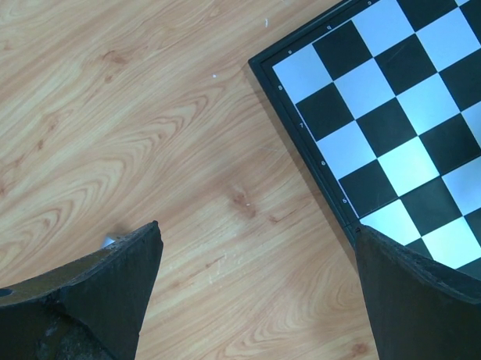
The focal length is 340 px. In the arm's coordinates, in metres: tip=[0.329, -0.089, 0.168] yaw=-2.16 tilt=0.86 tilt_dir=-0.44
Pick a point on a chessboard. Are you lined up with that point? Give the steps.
Chessboard: pixel (426, 90)
Going straight down, the gripper lands at: (287, 203)
Offset right in the picture ≈ 0.108 m
Offset up in the picture ≈ 0.092 m
Picture right, in the arm's axes = (cos(yaw), sin(yaw)) = (cos(-2.16), sin(-2.16)) = (-0.556, -0.831)
Picture up, in the arm's axes = (-sin(yaw), cos(yaw)) = (0.831, -0.556)
Move = offset right × picture right + offset up × picture up = 0.108 × (-0.556, -0.831) + 0.092 × (0.831, -0.556) = (0.016, -0.141) m
Target = tip + move = (0.329, -0.089) + (0.016, -0.141) = (0.345, -0.230) m
Length of the move = √(0.016² + (-0.141)²) = 0.142 m
Lined up (within 0.02 m)? 0.142 ≥ 0.02, so no
